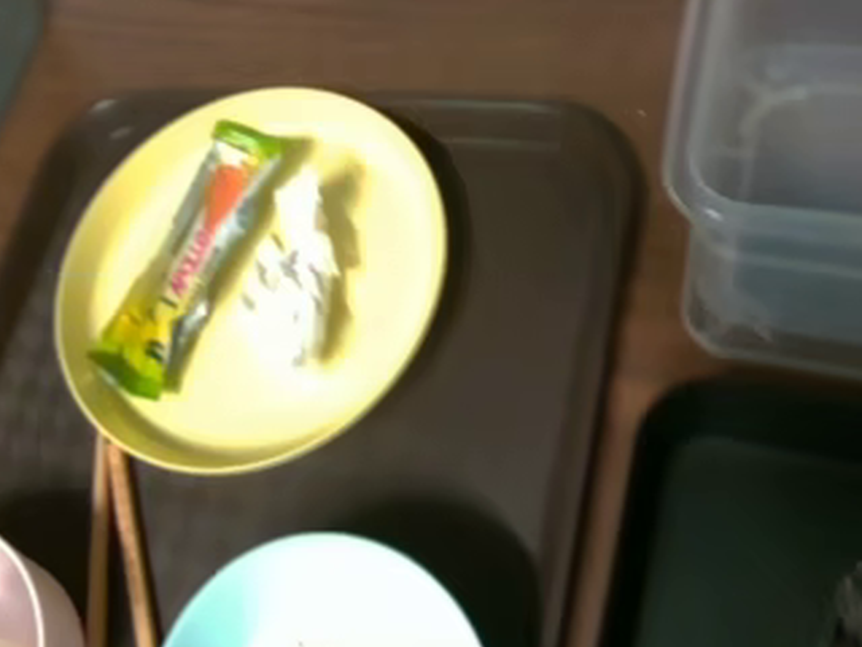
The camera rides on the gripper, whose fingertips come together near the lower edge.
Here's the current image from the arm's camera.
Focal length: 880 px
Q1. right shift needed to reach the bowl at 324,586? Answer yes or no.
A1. No.

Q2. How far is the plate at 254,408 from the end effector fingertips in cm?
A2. Around 28.4cm.

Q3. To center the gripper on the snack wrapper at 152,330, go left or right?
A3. Left.

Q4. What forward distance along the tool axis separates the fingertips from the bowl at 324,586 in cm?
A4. Around 17.5cm.

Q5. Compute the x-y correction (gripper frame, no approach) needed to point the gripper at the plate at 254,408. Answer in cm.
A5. 5.5cm left, 11.7cm down.

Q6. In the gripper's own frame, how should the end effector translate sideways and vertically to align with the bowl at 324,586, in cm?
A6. 2.1cm left, 14.6cm down.

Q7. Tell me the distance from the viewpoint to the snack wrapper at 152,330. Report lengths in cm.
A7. Around 39.4cm.

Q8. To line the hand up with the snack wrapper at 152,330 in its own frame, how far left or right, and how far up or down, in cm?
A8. 10.4cm left, 9.6cm down.

